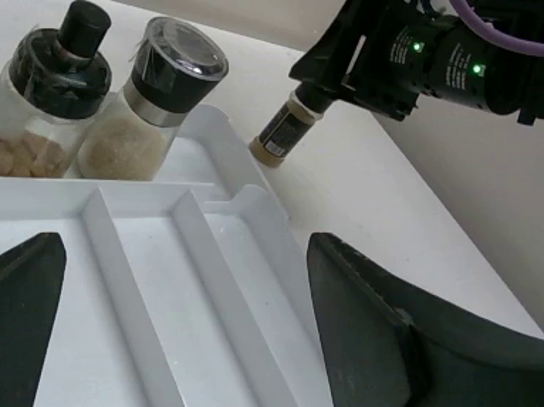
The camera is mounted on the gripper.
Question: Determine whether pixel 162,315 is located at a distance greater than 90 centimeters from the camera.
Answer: no

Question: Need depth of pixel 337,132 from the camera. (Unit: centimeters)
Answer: It's about 75.1 centimeters away.

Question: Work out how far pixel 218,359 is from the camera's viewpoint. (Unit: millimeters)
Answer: About 379 millimeters from the camera.

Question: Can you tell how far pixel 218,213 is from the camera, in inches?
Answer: Pixel 218,213 sits about 18.8 inches away.

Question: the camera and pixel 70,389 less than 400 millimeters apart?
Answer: yes

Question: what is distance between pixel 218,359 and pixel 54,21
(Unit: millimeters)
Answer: They're about 373 millimeters apart.

